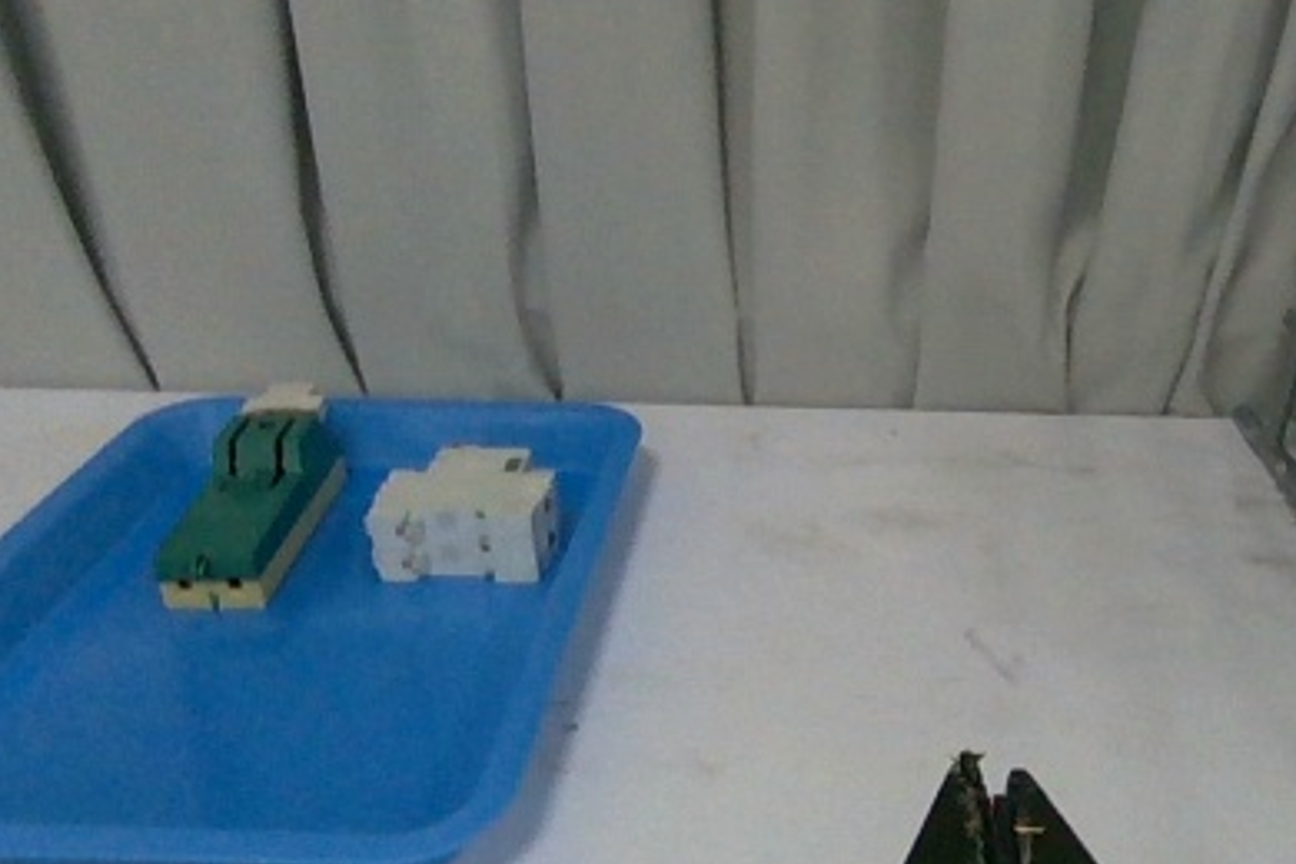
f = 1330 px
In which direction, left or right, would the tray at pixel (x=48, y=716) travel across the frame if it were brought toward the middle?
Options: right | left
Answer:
right
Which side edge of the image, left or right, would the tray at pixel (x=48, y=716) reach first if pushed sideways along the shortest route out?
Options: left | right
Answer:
left
